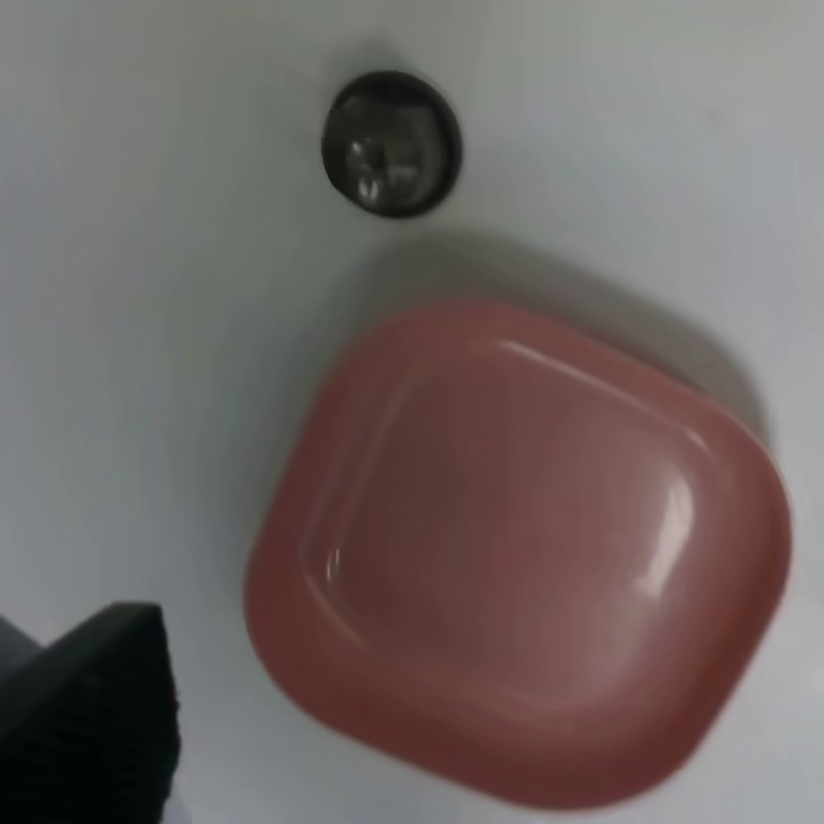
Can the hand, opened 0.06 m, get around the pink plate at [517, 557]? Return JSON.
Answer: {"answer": false}
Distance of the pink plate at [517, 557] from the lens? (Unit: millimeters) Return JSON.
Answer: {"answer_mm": 294}
